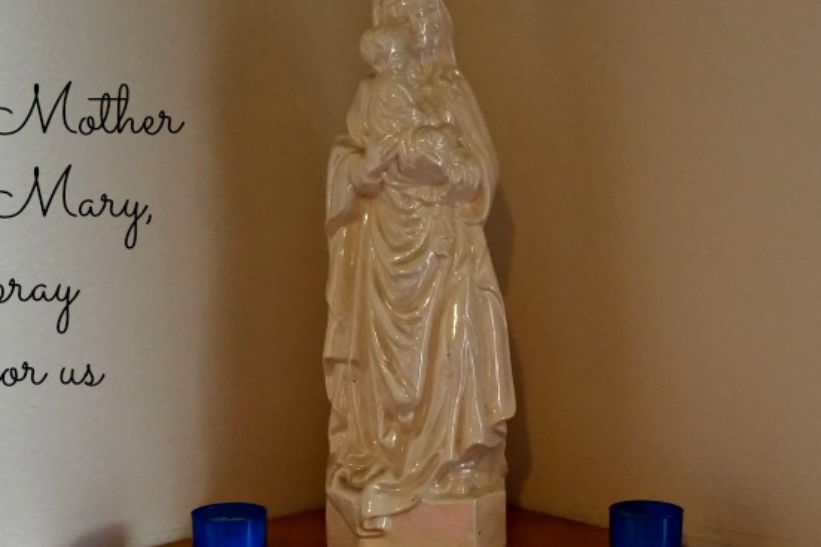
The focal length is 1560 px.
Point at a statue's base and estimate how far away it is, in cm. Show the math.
Location: (423, 529)
Edges: (327, 535), (504, 525)
Span in pixels = sqrt((504 - 327)**2 + (535 - 525)**2) = 177 px
Physical span ~ 11.1 cm
Distance from the camera = focal length * physical span / span in pixels = 1560 * 11.1 / 177 = 97.8 cm
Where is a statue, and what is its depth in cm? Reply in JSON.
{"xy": [414, 302], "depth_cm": 98.6}
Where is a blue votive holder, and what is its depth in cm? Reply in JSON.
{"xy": [229, 538], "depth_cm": 91.6}
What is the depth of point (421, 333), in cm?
98.4
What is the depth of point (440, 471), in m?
0.980
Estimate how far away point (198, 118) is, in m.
1.031
